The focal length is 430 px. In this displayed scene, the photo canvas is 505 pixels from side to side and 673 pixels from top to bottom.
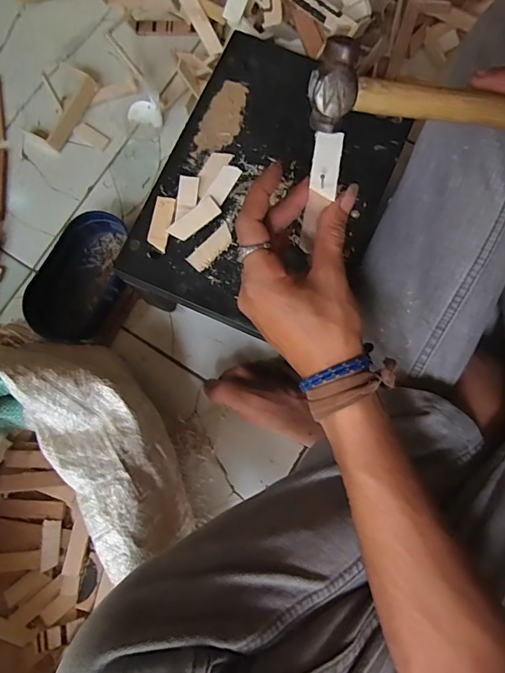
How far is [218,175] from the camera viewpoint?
1.329ft

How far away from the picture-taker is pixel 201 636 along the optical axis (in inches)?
9.36

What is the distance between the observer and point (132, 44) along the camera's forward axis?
0.572 metres

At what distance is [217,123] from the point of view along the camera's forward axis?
1.379ft

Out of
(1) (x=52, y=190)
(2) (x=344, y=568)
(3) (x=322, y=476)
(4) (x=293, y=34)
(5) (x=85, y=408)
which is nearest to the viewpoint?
(2) (x=344, y=568)

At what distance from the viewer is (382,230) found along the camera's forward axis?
0.428 m

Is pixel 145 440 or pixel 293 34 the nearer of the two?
pixel 145 440

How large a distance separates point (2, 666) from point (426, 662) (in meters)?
0.445

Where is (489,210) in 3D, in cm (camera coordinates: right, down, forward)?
(20.1, -10.7, 36.7)

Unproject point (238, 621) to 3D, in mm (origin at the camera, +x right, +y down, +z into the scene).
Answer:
(-8, 164, 250)

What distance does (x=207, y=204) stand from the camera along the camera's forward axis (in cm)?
40.0

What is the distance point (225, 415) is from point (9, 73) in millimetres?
536

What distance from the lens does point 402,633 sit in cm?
25.4

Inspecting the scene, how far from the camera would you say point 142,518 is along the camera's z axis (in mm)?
370

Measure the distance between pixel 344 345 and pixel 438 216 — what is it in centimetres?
18.6

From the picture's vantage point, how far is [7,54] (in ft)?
1.913

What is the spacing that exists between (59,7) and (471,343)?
672 millimetres

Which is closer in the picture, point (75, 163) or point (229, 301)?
point (229, 301)

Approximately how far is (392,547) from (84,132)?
1.903 ft

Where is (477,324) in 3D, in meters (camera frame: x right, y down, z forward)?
(0.204, -0.010, 0.392)

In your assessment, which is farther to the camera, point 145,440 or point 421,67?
point 421,67

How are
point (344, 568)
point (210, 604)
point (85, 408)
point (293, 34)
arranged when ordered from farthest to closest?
point (293, 34) → point (85, 408) → point (344, 568) → point (210, 604)

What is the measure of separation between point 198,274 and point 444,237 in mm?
222
